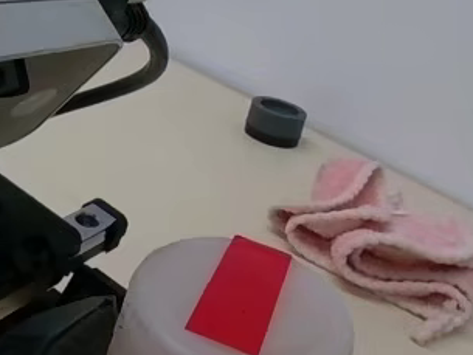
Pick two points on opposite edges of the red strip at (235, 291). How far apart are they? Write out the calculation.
Physical size ≈ 1.2 cm
Opposite edges: (208, 281), (274, 307)
Apparent size = sqrt((274 - 208)^2 + (307 - 281)^2) = 71 px
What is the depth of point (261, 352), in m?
0.09
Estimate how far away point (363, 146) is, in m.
0.72
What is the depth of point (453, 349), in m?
0.43
